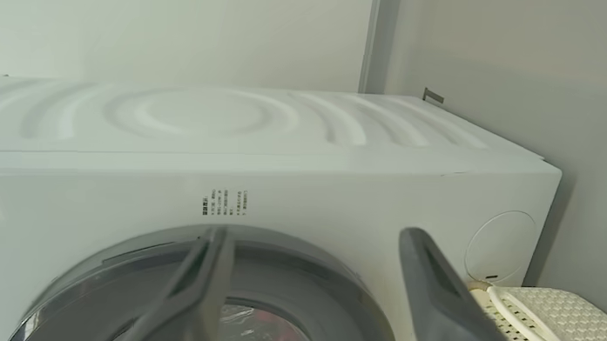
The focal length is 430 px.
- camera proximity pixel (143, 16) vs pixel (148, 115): Pixel (148, 115)
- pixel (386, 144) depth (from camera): 0.477 meters
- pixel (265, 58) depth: 0.929 meters
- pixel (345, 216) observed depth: 0.402 meters
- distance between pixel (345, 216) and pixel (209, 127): 0.172 meters
